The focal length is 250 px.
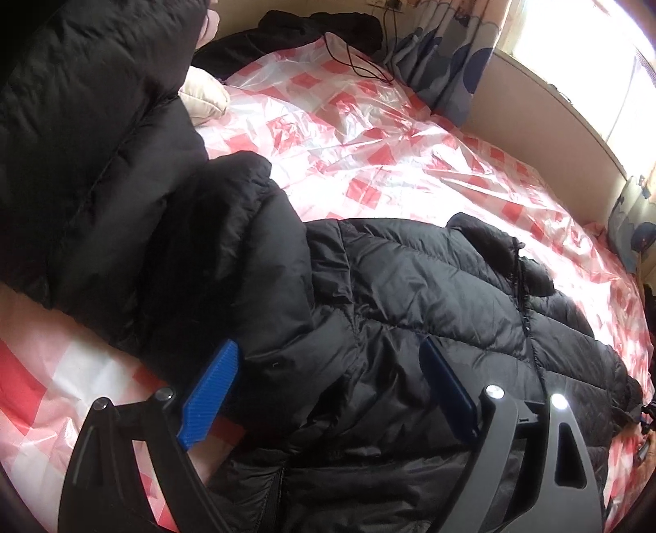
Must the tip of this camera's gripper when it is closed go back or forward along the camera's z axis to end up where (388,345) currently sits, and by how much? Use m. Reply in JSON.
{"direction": "forward", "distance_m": 0.025}

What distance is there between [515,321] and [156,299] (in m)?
0.309

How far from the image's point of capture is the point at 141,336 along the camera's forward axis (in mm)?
127

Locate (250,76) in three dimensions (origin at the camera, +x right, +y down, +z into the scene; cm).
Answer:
(-13.8, -34.9, 32.6)

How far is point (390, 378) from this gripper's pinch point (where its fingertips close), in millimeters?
49

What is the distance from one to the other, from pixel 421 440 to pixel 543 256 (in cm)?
51.0

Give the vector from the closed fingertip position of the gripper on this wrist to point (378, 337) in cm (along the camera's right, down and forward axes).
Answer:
(3.3, 0.6, 3.0)

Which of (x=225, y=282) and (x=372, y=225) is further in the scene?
(x=372, y=225)

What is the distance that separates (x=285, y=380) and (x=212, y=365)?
1.51 inches

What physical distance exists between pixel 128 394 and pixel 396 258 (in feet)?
0.804

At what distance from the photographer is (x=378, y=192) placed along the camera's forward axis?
1.184 feet

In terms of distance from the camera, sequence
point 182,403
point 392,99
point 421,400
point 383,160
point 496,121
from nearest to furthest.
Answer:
point 182,403
point 421,400
point 383,160
point 392,99
point 496,121

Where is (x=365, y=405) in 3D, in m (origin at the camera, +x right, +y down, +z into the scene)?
(0.021, 0.075, 0.132)

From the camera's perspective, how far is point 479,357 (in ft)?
0.558

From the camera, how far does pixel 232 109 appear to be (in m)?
0.220

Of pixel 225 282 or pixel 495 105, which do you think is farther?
pixel 495 105

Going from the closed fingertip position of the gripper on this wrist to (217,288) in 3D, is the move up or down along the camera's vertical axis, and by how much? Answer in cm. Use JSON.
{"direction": "up", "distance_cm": 2.8}

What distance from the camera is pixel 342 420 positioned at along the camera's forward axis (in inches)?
4.82

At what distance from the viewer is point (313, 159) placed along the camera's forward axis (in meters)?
0.341

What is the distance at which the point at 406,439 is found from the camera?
122 millimetres

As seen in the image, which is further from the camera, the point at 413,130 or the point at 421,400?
the point at 413,130

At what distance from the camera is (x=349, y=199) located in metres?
0.328

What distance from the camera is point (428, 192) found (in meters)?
0.398

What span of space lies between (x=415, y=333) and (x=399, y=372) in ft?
0.125

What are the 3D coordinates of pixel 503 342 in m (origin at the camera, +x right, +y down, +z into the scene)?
(0.159, 0.061, 0.186)

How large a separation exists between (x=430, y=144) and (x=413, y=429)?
52.8 cm

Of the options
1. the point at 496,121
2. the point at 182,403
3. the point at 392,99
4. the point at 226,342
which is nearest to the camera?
the point at 182,403
